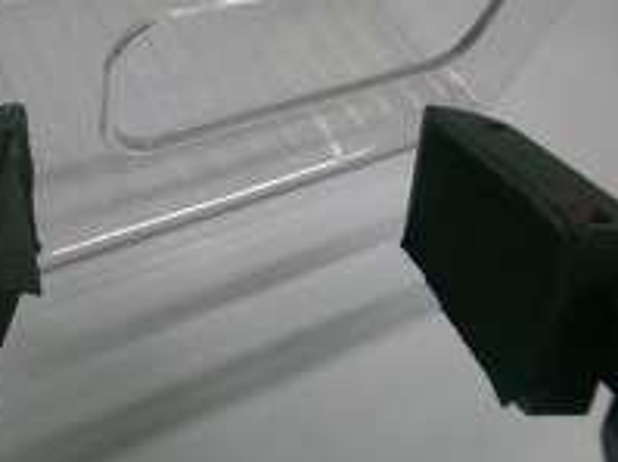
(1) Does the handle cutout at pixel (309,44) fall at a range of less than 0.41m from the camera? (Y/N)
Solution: Y
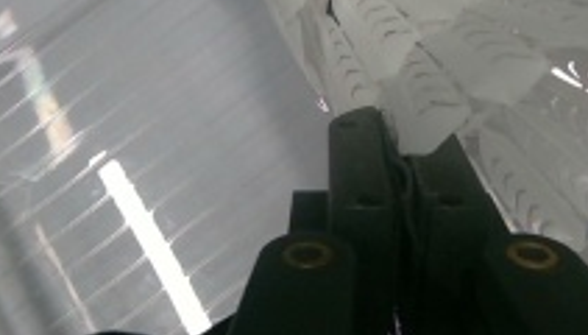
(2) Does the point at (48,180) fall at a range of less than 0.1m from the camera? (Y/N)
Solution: N
